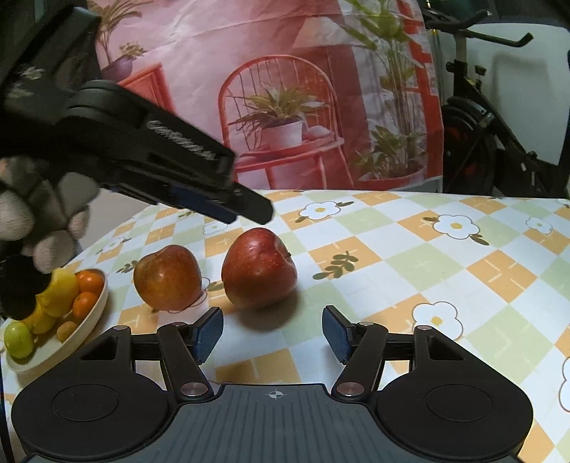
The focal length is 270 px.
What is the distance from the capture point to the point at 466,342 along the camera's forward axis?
0.440 ft

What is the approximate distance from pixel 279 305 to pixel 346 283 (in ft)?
0.198

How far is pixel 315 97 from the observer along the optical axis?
0.801 meters

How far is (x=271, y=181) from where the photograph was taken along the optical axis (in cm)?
92.5

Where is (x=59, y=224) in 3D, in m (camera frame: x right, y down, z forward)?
(-0.118, -0.013, 0.112)

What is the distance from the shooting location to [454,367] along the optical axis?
57 millimetres

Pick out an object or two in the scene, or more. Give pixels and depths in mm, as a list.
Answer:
- checked tablecloth [445, 271]: 195 mm
- dark red apple [259, 268]: 189 mm
- paler red-orange apple [167, 277]: 216 mm
- cream bowl [91, 321]: 226 mm

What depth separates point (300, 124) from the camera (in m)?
0.840

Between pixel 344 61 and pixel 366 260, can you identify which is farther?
pixel 344 61

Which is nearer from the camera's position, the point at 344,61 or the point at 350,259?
the point at 350,259

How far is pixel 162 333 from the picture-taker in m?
0.086

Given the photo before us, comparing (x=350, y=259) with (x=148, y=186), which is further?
(x=350, y=259)

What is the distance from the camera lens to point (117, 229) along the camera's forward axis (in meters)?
0.531

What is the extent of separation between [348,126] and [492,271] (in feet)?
2.765

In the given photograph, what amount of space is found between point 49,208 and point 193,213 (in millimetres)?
379

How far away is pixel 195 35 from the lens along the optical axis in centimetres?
62.2

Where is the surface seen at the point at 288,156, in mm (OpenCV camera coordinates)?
(56, -320, 890)

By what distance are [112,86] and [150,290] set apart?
0.578ft
